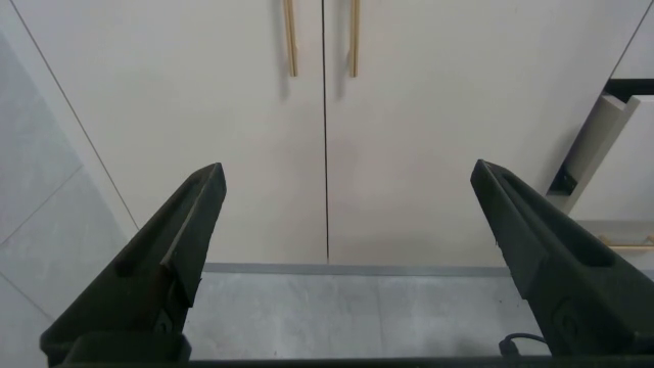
Point (417,132) appears at a camera distance of 0.55 m.
Looking through the camera, the cabinet doors near (332,122) is about 0.54 m away.
The distance from the camera to point (341,179) is 0.61 m.
Relative to the camera, point (171,118) sits at a depth of 0.53 m.
Out of point (127,174) and point (17,29), closest to the camera is point (17,29).
Point (561,50) has a depth from the camera of 0.46 m.
